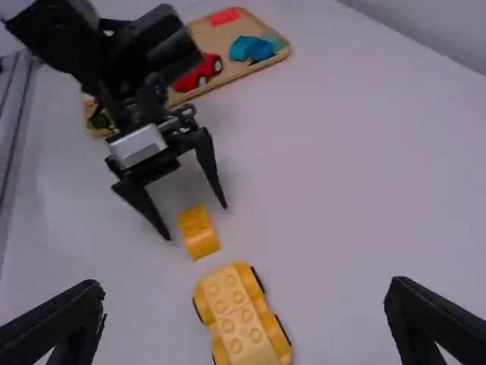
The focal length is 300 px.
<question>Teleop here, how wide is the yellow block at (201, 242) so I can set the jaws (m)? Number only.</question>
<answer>0.032</answer>
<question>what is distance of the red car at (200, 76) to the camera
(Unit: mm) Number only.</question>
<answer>488</answer>
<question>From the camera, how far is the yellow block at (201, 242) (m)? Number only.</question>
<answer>0.304</answer>
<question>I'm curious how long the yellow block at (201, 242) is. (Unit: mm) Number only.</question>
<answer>55</answer>
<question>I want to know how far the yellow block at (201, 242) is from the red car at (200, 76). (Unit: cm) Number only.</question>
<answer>30.2</answer>
